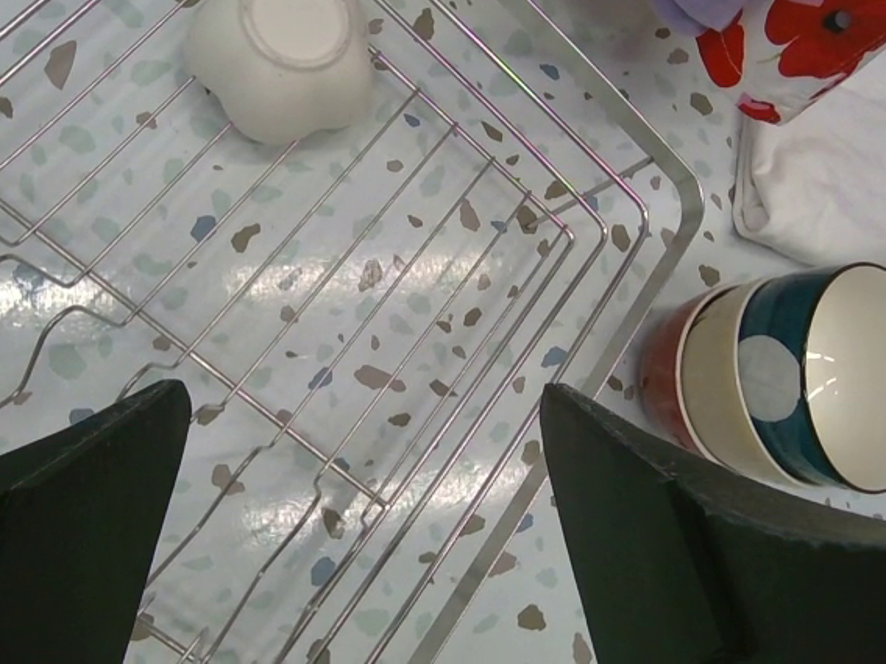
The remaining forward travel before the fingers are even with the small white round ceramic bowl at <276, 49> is 19 centimetres.
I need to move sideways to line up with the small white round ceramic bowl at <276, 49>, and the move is 5 centimetres left.
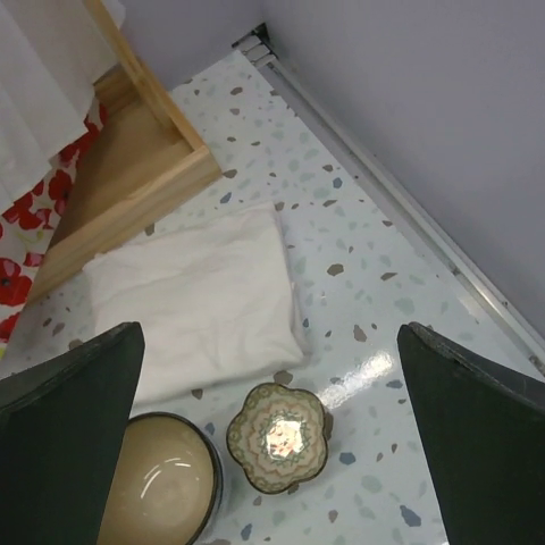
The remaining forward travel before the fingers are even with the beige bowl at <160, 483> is 4 centimetres.
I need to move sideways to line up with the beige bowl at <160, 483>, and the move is 11 centimetres left.
